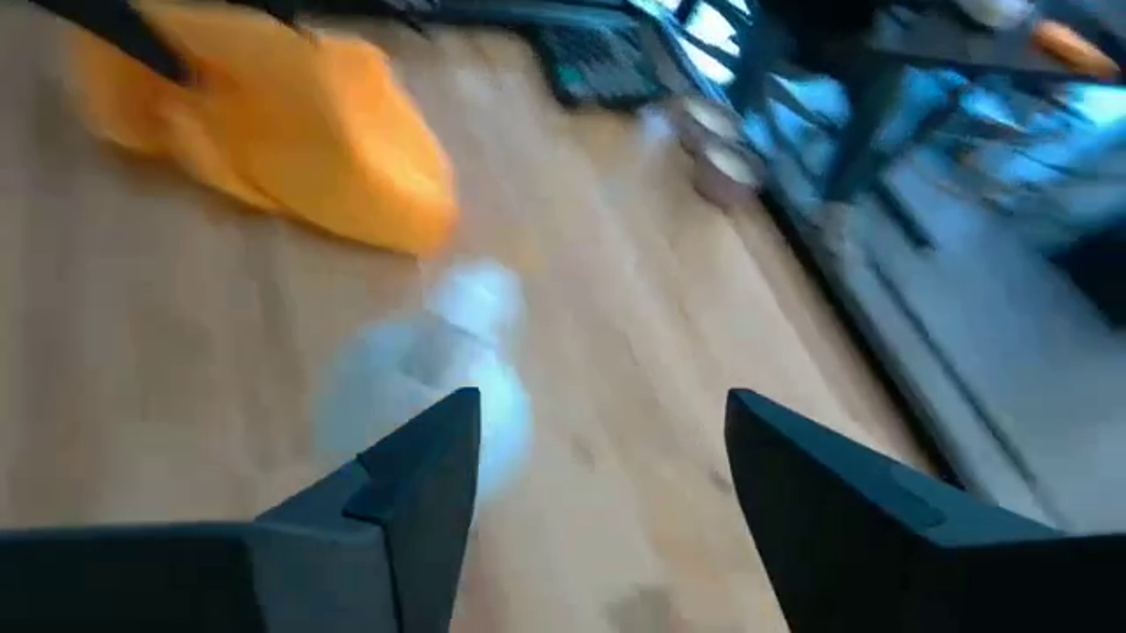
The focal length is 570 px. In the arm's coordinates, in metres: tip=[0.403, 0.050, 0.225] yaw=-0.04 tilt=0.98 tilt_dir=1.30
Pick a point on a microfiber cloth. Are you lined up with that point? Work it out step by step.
Microfiber cloth: pixel (291, 125)
Where the gripper would land if it went straight down: (435, 589)
Offset right in the picture: about -0.131 m
Offset up in the picture: about 0.251 m
Picture right, in the arm's axes = (cos(yaw), sin(yaw)) = (cos(-0.04), sin(-0.04)) = (0.999, -0.040)
Picture up, in the arm's axes = (-sin(yaw), cos(yaw)) = (0.040, 0.999)
Move = offset right * picture right + offset up * picture up = -0.131 * (0.999, -0.040) + 0.251 * (0.040, 0.999) = (-0.121, 0.256) m
Target = tip + move = (0.403, 0.050) + (-0.121, 0.256) = (0.282, 0.306) m
Distance to move = sqrt((-0.121)^2 + 0.256^2) = 0.283 m
Lined up (within 0.02 m)? 0.283 >= 0.02, so no
